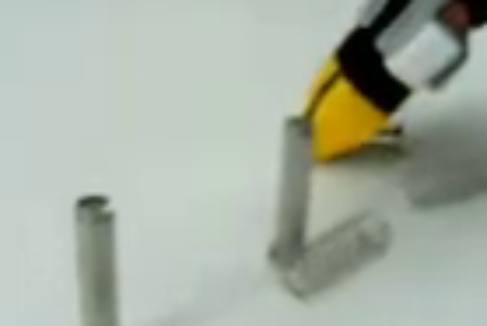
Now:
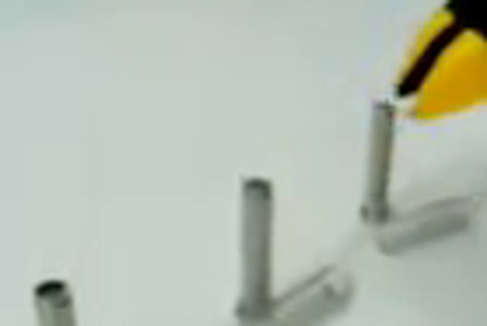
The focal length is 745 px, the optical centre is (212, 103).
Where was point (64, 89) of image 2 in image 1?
[95, 43]
